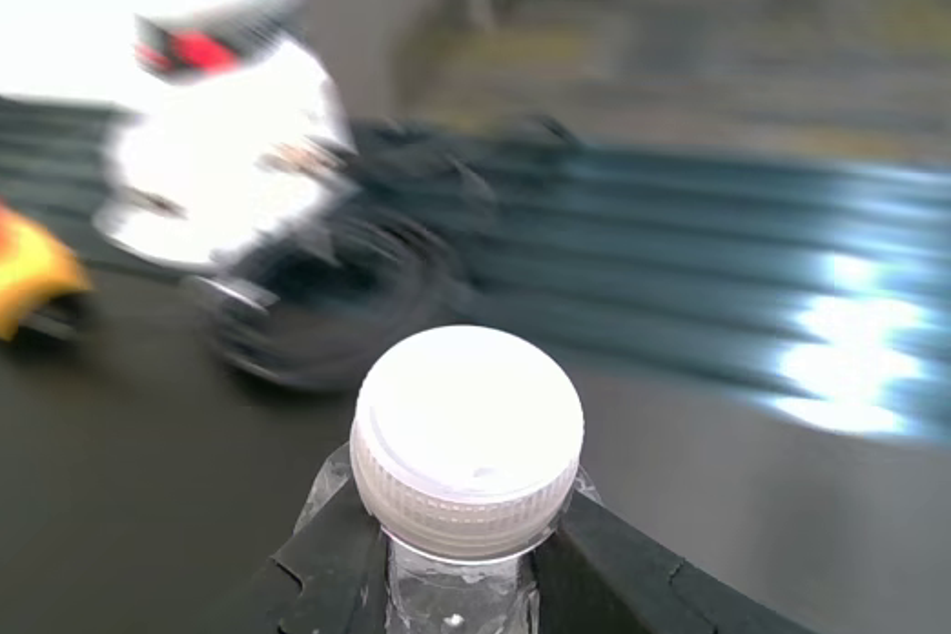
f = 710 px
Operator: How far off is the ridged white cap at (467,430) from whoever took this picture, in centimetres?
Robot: 8.3 centimetres
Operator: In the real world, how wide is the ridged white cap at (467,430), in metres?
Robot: 0.027 metres
